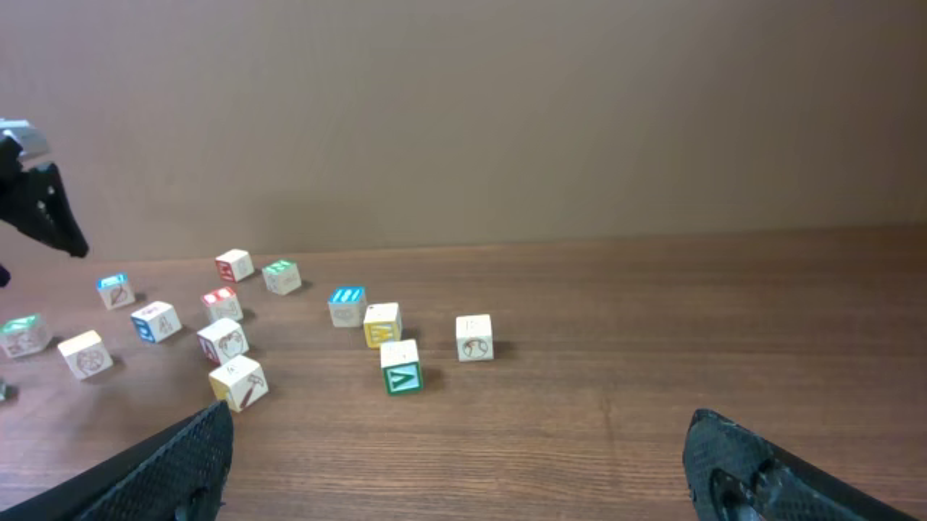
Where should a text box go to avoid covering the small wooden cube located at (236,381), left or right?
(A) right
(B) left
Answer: (A) right
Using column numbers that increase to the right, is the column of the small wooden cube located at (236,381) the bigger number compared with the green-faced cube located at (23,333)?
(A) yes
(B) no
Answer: (A) yes
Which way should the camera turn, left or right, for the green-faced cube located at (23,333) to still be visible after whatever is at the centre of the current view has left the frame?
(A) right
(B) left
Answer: (B) left
